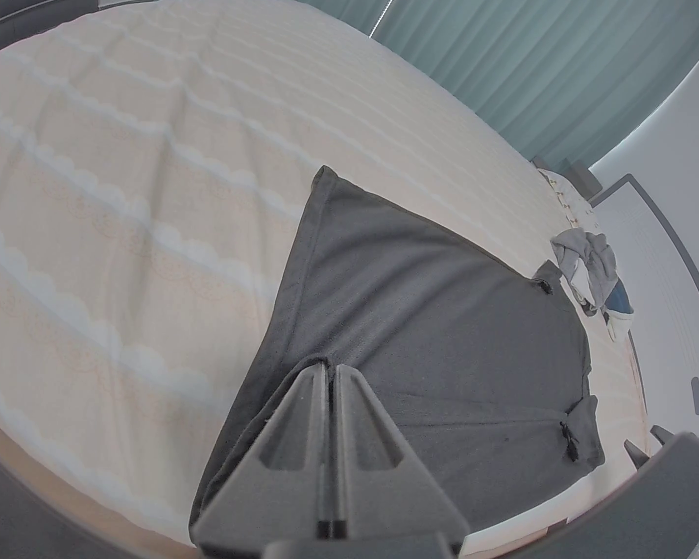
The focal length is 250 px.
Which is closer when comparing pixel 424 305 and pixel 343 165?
pixel 424 305

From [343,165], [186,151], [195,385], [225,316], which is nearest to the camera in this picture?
[195,385]

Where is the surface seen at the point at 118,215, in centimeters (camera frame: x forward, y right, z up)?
(12.7, -15.4, 3.8)

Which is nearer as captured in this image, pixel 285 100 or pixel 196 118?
pixel 196 118

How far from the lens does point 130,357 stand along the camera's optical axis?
11.0cm

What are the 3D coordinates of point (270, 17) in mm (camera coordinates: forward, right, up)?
(429, -196, 675)

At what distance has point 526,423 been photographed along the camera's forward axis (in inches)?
9.28

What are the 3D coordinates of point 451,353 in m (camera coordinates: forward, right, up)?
(0.226, 0.093, -0.069)

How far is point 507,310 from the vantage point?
0.309 m

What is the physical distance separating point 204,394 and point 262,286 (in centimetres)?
7.8

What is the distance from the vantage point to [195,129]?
0.185 m

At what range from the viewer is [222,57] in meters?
0.254

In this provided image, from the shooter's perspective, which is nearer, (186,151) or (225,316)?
(225,316)

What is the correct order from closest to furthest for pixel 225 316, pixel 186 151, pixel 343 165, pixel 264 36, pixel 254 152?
pixel 225 316 < pixel 186 151 < pixel 254 152 < pixel 343 165 < pixel 264 36

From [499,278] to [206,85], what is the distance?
45.4cm

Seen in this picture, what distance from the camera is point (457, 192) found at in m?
0.399

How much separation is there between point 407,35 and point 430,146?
46.89 inches

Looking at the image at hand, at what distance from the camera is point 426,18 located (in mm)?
883

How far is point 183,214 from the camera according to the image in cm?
15.6

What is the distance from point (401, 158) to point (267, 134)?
20.7cm

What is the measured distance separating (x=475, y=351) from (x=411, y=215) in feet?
0.524

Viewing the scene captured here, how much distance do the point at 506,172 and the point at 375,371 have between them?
799 mm

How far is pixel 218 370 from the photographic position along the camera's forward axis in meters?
0.135
